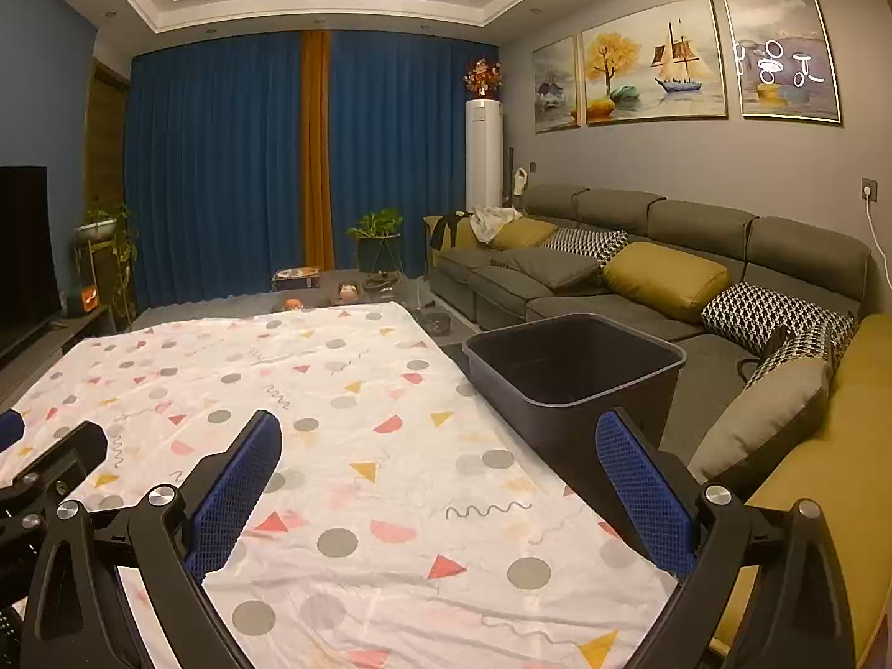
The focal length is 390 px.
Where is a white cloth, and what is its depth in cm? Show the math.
Location: (489, 221)
Opposite edges: (474, 233), (505, 207)
Size in pixels = √((505 − 474)² + (233 − 207)²) = 40 px
Physical size ≈ 32.5 cm
Depth = focal length × physical size ÷ size in pixels = 390 × 32.5 ÷ 40 = 316.9 cm
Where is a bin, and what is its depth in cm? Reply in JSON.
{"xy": [551, 375], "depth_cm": 59.5}
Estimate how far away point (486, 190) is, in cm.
343.1
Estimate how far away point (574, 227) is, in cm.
253.5
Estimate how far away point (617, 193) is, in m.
2.21
